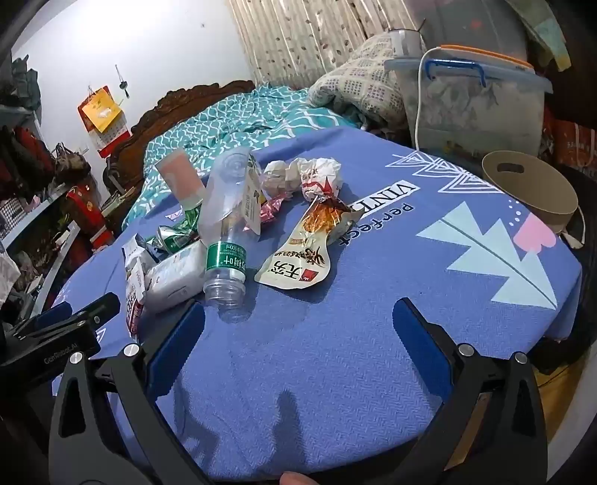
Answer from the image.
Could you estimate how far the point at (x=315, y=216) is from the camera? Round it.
0.26 meters
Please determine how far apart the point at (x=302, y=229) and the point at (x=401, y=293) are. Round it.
0.13 meters
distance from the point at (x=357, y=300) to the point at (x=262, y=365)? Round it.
0.10 meters
